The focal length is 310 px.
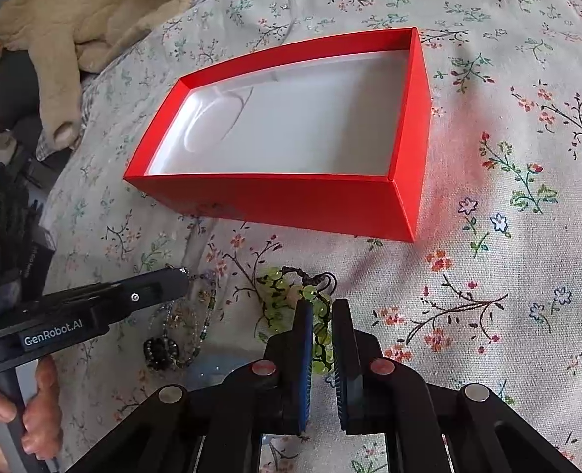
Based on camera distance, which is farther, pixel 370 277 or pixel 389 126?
pixel 370 277

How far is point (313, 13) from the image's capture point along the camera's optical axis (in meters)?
0.282

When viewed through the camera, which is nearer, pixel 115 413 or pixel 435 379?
pixel 435 379

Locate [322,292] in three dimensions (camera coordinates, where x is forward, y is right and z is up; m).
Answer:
(0.145, 0.015, -0.027)

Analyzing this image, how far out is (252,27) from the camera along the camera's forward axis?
12.30 inches

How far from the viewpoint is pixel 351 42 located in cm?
13.5

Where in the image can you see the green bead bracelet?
[283, 292]

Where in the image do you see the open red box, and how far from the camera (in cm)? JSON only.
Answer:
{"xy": [302, 190], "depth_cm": 11.6}

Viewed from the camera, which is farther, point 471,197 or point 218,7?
point 218,7

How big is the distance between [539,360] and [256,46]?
15.29 inches

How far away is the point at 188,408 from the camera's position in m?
0.066

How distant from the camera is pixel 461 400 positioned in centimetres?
5.9

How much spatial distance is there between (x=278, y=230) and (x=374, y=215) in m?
0.067

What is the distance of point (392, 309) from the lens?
0.127 m

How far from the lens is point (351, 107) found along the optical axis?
134 millimetres

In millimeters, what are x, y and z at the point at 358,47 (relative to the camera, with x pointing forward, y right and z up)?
(136, 33, 100)

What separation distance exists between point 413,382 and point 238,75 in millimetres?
201

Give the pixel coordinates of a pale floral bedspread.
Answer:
[569, 90]

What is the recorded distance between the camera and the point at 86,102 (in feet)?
2.038

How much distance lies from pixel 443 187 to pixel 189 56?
0.421m
